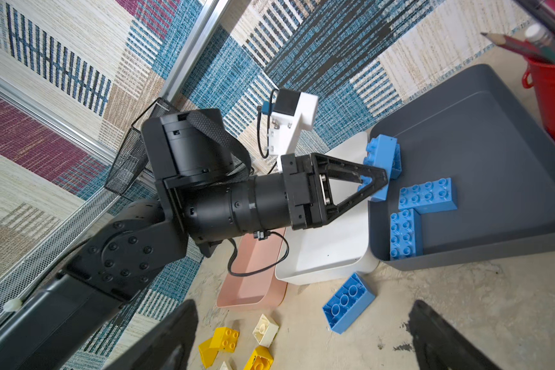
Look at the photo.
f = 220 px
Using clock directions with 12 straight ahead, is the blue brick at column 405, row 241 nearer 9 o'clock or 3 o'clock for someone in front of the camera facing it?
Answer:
9 o'clock
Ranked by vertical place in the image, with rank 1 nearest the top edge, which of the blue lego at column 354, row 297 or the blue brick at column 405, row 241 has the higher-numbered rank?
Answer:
the blue lego
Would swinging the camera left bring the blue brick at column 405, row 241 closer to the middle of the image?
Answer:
no
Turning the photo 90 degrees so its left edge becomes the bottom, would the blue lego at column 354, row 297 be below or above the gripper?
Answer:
above
